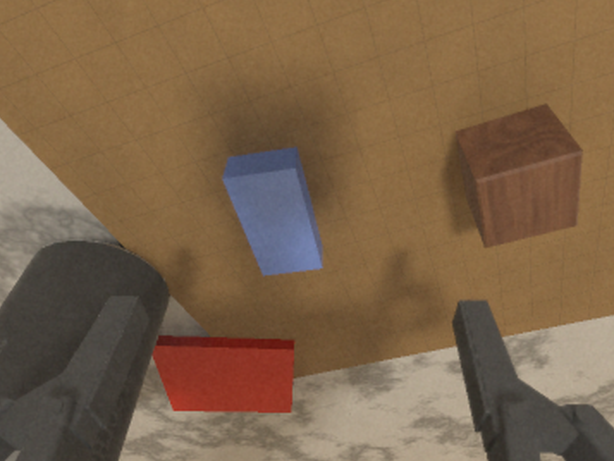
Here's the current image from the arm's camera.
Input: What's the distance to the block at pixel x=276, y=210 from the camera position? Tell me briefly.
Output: 18 centimeters or so.
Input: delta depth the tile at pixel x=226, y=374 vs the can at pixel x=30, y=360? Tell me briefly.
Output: The gap is 12 centimeters.
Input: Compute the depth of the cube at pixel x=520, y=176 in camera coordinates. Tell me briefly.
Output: Roughly 14 centimeters.
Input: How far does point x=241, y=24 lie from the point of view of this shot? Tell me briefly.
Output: Depth: 15 centimeters.
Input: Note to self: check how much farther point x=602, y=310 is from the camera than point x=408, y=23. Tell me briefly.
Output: It's 10 centimeters deeper.
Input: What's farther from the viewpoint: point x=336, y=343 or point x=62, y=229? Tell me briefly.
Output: Point x=336, y=343 is deeper.
